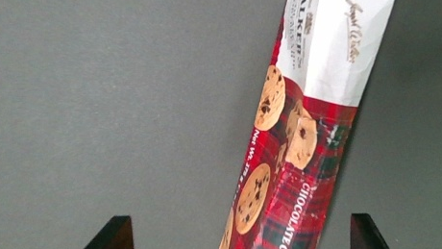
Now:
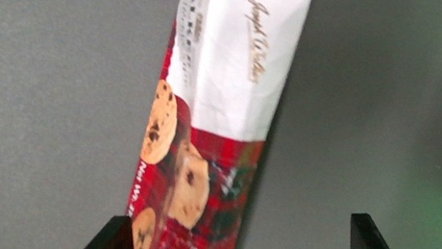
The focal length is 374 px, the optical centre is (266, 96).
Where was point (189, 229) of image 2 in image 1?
[301, 169]
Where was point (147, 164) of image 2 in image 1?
[260, 131]
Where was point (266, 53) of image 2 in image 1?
[360, 40]
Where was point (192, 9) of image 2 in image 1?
[302, 9]
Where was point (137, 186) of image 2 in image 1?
[252, 149]
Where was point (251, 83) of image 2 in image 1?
[349, 63]
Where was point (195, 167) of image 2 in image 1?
[306, 125]
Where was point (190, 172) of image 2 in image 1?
[302, 128]
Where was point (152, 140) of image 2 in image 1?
[264, 112]
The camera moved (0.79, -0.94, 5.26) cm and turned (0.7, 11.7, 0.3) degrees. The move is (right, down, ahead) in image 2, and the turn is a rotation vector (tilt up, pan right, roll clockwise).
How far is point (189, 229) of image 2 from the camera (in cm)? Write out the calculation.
Match in image 1: (301, 169)
Lens distortion: small
Corrected for the turn = (301, 169) rotated by (-0.7, -11.7, -0.3) degrees = (225, 174)
Shift in y = 174 - 229 = -55 px
Pixels from centre = 174 - 96 = 78 px
Depth = (focal length · move down - pixels from centre · move ahead) / shift = (374 · (-0.94) - 78 · 5.26) / (-55) = (-351.56 - 410.28) / (-55) = -761.84 / (-55) = 13.9 cm
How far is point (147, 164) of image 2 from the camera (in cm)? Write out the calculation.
Match in image 1: (260, 131)
Lens distortion: small
Corrected for the turn = (260, 131) rotated by (-0.7, -11.7, -0.3) degrees = (182, 137)
Shift in x = 182 - 147 = 35 px
Pixels from centre = 182 - 266 = -84 px
Depth = (focal length · move right - pixels from centre · move ahead) / shift = (374 · 0.79 - (-84) · 5.26) / 35 = (295.46 - (-441.84)) / 35 = 737.3 / 35 = 21.1 cm
